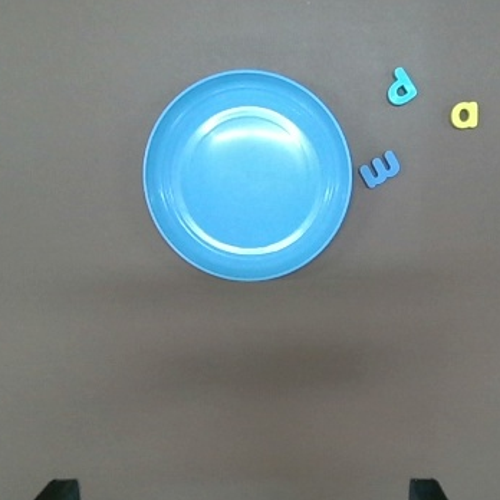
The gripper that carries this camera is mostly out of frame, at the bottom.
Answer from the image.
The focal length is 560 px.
Right now, the blue plate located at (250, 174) is forty-two centimetres from the gripper tips.
